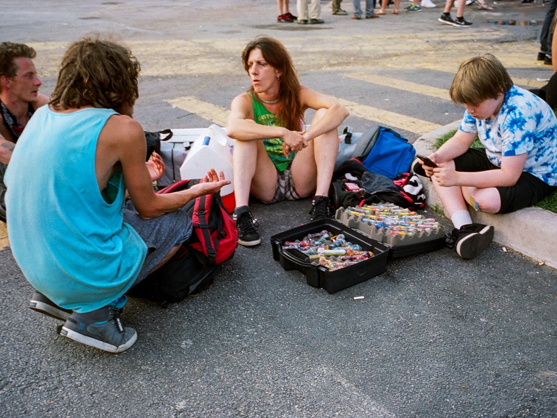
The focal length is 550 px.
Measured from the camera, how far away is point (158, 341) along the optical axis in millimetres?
2884

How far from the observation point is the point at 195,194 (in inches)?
122

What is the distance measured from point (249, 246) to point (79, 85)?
1.69 m

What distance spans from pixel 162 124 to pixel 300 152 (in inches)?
97.8

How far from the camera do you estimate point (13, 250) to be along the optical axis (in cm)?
265

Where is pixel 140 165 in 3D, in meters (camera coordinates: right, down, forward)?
(-0.68, -0.21, 2.70)

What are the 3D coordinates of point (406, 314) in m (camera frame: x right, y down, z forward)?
(0.71, 0.58, 3.07)

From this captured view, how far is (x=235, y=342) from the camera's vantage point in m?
2.87

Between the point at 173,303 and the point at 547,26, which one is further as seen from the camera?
the point at 547,26

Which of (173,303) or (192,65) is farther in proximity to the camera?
(192,65)

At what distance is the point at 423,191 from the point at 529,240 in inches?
38.6

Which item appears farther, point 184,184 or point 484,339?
point 184,184

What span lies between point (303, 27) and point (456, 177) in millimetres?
9902

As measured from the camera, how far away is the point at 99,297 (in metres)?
2.73

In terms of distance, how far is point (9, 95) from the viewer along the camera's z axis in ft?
12.7

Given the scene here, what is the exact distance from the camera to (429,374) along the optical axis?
261cm

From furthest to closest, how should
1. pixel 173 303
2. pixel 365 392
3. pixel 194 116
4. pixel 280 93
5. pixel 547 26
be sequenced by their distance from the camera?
pixel 547 26 > pixel 194 116 > pixel 280 93 > pixel 173 303 > pixel 365 392

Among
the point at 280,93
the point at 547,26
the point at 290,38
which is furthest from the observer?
the point at 290,38

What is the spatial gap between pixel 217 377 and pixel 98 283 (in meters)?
0.73

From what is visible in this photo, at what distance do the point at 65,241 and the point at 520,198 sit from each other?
278cm

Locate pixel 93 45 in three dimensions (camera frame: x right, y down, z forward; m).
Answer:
(-0.87, -0.77, 2.59)

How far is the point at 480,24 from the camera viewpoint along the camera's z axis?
1247 cm

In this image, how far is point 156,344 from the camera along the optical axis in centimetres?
286
